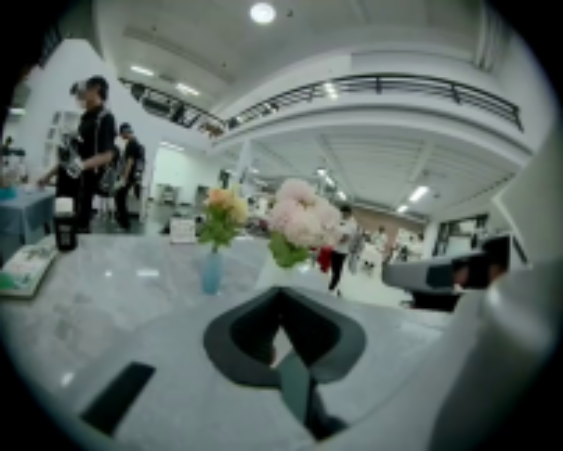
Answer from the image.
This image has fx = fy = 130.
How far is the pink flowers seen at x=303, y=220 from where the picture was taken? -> 0.5ft
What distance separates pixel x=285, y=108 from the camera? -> 8.7ft
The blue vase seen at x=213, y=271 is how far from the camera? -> 1.0ft
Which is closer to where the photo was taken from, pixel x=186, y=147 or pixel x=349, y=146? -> Pixel x=349, y=146
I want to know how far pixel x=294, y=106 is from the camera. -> 8.1ft
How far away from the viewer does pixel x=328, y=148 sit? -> 9.0ft
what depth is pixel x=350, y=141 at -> 7.5ft
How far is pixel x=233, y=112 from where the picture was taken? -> 16.9ft
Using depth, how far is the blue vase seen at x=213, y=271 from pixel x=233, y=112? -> 24.8ft
